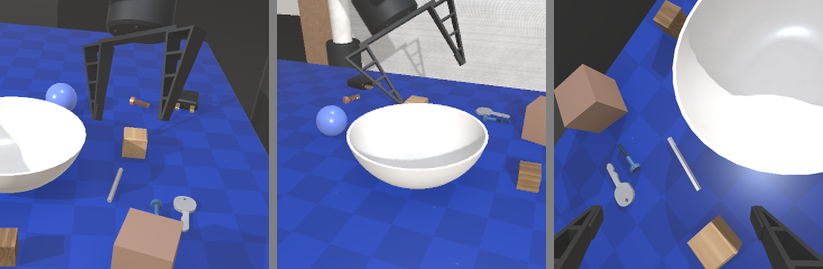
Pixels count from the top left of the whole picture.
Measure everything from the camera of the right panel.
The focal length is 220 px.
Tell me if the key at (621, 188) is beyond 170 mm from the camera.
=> Yes.
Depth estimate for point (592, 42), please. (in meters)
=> Approximately 0.607 m.
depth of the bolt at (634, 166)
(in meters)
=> Approximately 0.227 m.
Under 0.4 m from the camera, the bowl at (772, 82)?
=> Yes.
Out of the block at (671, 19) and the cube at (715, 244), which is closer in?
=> The cube.
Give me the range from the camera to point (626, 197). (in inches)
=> Approximately 9.3 in.
